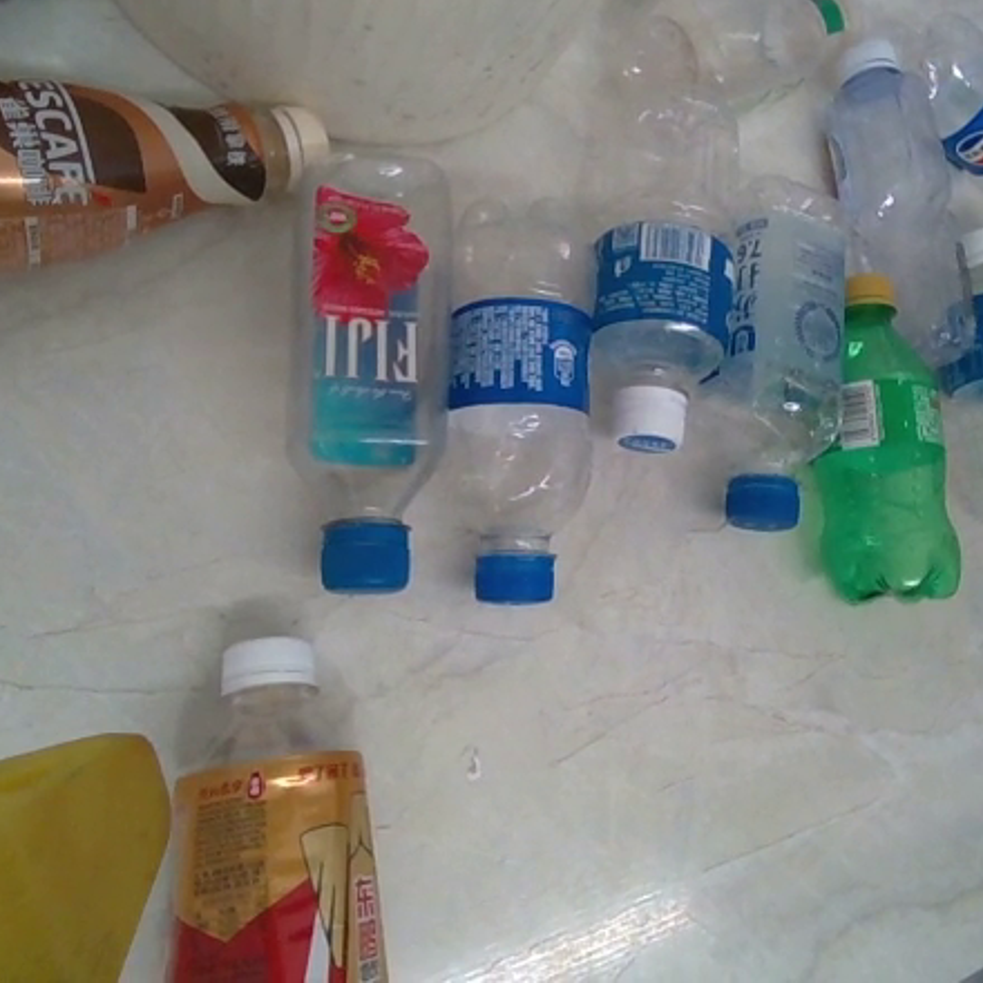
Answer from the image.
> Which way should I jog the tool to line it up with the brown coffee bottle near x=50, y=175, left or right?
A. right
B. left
B. left
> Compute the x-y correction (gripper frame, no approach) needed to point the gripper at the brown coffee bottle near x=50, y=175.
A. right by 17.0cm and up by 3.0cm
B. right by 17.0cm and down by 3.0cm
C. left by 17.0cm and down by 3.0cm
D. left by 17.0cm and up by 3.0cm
D. left by 17.0cm and up by 3.0cm
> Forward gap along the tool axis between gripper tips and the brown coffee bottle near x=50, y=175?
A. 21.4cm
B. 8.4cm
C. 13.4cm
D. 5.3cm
A. 21.4cm
